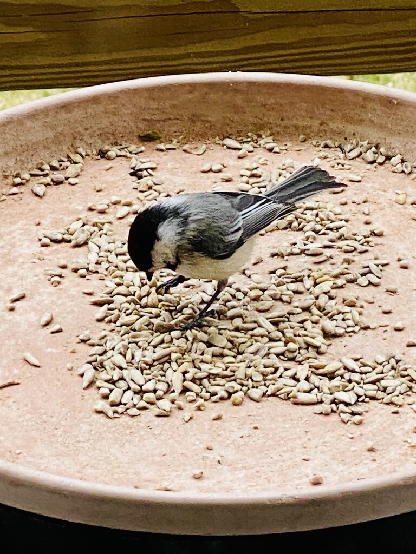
### How far does the camera sit from the bird? Roughly is fine.
About 68 centimetres

### quick q: point (372, 206) farther from cam than point (164, 216)? Answer yes or no.
Yes

### Point (384, 227) is less than 30 centimetres from camera, true? Answer yes or no.
No

### How far does point (78, 450) lie from the point of view of this shot? Roughly is fine.
About 62 centimetres

